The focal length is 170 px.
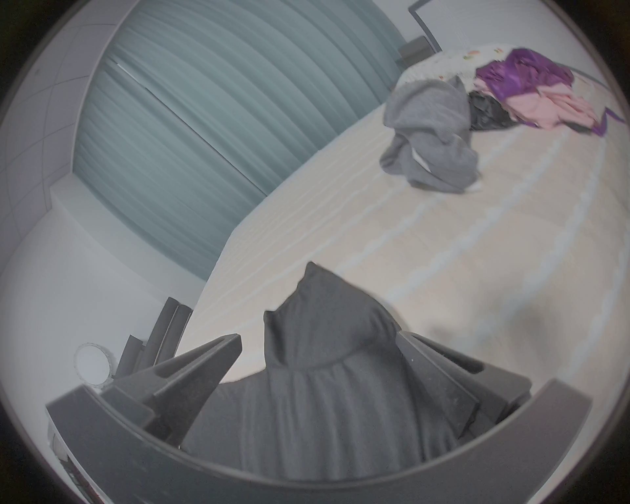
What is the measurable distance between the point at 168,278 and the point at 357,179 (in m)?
2.57

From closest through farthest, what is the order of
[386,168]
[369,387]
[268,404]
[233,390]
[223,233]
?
[369,387] < [268,404] < [233,390] < [386,168] < [223,233]

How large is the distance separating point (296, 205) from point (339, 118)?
1.03 m

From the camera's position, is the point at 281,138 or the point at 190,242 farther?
the point at 190,242

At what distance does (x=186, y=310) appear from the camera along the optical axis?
1.79 metres

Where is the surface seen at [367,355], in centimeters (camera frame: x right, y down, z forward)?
(4.9, 9.7, 14.1)

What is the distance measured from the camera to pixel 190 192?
1.41 metres

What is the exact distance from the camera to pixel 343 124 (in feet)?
3.66

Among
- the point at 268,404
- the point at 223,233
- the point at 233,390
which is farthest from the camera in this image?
the point at 223,233

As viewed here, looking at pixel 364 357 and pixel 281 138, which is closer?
pixel 364 357

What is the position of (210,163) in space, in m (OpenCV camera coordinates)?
(-0.913, -0.776, 1.249)

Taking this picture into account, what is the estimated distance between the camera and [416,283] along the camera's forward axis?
0.16m

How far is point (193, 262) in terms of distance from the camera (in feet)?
6.65

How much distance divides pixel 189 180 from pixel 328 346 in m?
1.85

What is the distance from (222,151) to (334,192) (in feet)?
4.33

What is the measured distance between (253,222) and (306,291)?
756mm

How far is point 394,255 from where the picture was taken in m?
0.20

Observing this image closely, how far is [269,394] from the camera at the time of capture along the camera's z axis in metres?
0.18

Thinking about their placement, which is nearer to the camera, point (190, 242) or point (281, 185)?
point (281, 185)

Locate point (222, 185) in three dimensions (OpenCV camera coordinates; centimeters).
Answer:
(-84.7, -61.0, 138.9)

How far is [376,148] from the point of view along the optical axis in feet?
1.35

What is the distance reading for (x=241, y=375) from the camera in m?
0.24

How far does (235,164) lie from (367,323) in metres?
1.56
